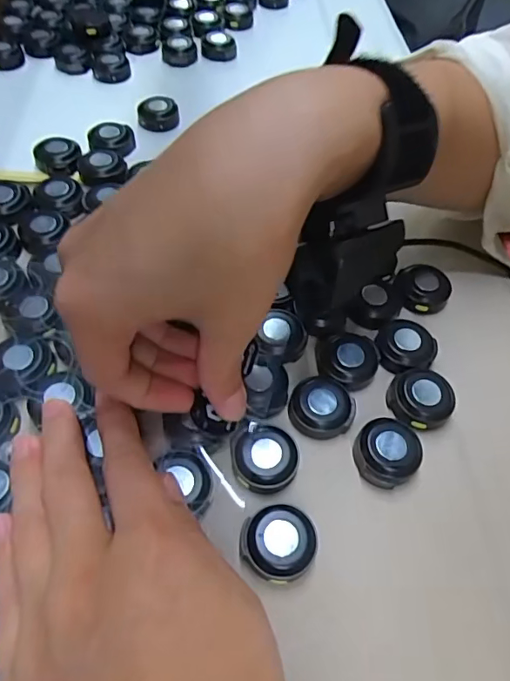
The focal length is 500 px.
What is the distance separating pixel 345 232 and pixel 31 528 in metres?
0.162

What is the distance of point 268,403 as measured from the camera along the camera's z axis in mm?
235

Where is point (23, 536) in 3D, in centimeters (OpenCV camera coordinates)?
(-8.1, 6.9, 17.4)

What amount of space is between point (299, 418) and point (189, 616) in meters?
0.113

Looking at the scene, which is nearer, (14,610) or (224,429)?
(14,610)

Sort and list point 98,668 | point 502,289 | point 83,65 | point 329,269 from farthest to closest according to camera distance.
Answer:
point 83,65
point 502,289
point 329,269
point 98,668

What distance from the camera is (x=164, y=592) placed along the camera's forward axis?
0.463 ft

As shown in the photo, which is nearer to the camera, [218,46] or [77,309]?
[77,309]

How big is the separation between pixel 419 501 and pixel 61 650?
0.153 meters

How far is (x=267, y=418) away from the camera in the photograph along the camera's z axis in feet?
0.780

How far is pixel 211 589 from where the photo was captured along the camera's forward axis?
14.5 centimetres

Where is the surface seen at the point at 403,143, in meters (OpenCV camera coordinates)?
(0.054, -0.072, 0.181)

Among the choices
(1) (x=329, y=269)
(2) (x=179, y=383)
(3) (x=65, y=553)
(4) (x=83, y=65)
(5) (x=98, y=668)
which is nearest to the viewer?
(5) (x=98, y=668)

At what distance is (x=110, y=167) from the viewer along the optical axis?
1.032 ft

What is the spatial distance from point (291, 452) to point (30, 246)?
19.1 cm

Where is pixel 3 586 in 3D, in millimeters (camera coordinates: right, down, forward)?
(-86, 84, 169)

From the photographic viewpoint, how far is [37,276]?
26.4 cm

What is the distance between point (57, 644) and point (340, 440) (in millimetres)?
142

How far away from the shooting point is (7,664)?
14.8cm

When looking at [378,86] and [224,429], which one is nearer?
[378,86]

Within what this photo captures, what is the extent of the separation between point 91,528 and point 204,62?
38.6 cm

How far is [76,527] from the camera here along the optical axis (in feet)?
0.530

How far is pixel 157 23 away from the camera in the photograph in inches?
16.93
